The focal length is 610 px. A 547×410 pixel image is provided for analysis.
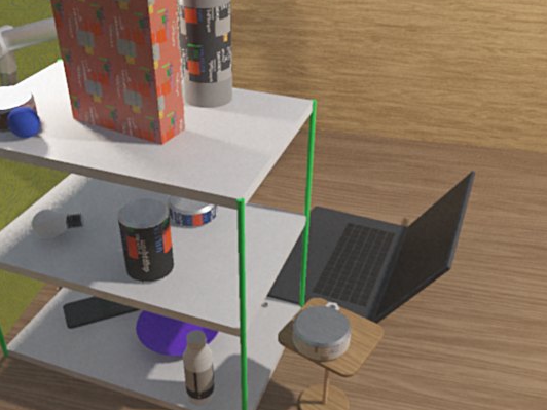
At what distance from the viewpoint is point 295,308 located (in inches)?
47.11

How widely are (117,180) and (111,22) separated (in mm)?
199

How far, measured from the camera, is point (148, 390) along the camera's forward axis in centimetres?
102.5

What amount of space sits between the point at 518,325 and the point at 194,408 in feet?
2.111

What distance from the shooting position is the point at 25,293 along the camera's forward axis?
2349 millimetres

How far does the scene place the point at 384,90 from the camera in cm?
176.2

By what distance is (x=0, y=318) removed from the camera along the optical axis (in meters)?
2.236

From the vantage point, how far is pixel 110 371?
1.058m

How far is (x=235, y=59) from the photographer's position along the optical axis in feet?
5.897

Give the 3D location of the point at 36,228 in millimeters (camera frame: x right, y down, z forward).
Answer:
(-384, 38, 983)

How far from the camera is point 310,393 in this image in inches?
40.89

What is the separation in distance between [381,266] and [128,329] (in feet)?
1.786

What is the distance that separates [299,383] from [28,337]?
19.96 inches

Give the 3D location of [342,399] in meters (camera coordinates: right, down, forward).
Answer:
(0.117, 0.328, 1.029)

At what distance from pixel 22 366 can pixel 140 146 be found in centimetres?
52.3

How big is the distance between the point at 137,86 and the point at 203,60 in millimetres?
129

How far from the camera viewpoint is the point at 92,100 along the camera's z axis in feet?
2.812

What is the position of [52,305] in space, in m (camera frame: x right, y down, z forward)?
(-0.433, 0.198, 1.191)
